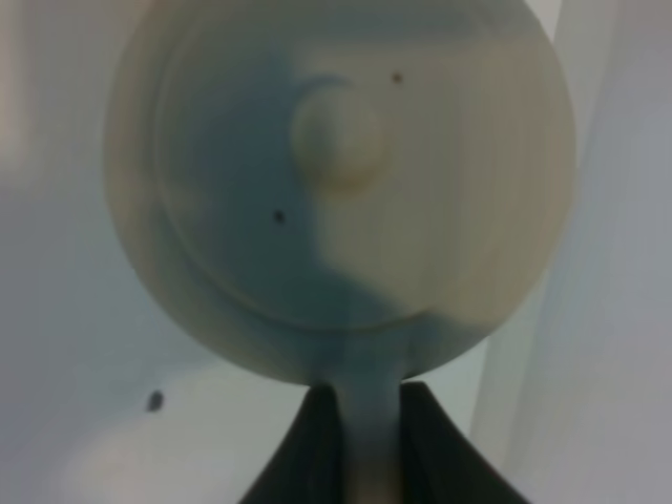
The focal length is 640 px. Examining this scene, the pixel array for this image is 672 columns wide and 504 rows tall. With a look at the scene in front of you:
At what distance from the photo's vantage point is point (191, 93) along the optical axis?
0.515 ft

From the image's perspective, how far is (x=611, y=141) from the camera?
0.30m

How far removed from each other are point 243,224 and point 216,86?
3.4cm

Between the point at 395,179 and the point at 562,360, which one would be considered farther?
the point at 562,360

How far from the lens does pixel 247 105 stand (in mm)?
158

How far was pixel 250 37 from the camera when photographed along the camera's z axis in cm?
15.6

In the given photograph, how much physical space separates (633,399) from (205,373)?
0.22 m

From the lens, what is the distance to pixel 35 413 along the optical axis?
0.614 feet

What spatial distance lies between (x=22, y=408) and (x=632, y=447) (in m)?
0.29

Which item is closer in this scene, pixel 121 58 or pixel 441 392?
pixel 121 58

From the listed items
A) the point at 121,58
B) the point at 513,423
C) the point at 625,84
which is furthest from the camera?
the point at 513,423

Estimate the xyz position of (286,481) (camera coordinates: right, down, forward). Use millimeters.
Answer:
(-7, 30, 85)

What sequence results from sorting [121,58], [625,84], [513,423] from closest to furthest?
[121,58] < [625,84] < [513,423]

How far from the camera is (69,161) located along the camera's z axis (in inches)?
6.56

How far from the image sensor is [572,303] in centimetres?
33.0

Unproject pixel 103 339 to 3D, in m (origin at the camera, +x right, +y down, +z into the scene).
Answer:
(-0.071, 0.026, 0.194)

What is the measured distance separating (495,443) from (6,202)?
0.981 feet

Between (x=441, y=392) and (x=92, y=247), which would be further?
(x=441, y=392)

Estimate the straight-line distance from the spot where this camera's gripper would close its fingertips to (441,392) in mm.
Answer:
201

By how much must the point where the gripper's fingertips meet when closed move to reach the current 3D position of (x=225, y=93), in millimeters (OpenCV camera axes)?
(-30, -69, 37)

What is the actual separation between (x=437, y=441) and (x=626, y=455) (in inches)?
11.46

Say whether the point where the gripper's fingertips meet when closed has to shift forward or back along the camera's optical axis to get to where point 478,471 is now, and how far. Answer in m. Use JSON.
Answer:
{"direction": "back", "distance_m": 0.035}

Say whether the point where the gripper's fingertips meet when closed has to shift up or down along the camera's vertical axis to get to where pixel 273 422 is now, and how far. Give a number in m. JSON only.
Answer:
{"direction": "down", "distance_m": 0.039}

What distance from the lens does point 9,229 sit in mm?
162

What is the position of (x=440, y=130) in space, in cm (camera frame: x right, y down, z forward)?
(2.6, -3.1, 16.4)

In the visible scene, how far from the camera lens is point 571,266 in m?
0.32
